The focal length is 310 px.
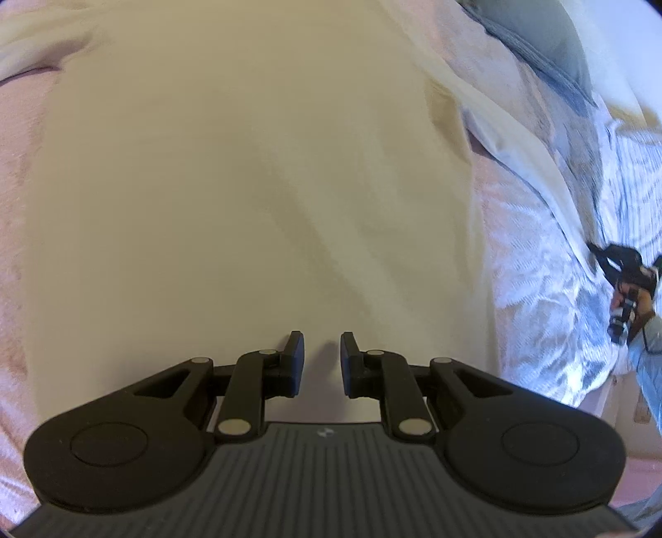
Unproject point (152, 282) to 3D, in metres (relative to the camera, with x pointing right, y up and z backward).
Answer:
(-0.100, -0.007, -0.160)

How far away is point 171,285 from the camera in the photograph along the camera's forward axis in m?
0.165

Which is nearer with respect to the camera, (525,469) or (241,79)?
(525,469)

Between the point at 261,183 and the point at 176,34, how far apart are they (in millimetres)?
160

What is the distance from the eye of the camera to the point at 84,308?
0.140 meters

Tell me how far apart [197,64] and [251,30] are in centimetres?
6.5

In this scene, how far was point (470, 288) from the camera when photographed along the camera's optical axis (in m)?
0.235

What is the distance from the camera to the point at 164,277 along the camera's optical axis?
16.4 centimetres

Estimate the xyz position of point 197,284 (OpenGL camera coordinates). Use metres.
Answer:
(-0.074, -0.008, -0.170)

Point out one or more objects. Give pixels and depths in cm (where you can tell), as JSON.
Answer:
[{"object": "herringbone throw", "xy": [533, 265]}, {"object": "pink blanket", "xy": [20, 186]}, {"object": "grey pillow", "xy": [542, 45]}, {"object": "pale blue sleeve", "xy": [653, 359]}, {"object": "cream garment", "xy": [256, 198], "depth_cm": 18.9}]

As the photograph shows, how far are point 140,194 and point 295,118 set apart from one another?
12.2cm

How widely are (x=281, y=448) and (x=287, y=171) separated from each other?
17.8 cm

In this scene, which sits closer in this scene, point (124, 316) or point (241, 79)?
point (124, 316)

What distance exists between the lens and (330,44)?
234 millimetres

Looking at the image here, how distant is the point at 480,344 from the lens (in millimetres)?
229

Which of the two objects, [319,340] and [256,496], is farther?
[319,340]

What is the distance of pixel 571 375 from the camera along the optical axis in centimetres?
27.3

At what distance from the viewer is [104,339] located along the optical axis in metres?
0.143
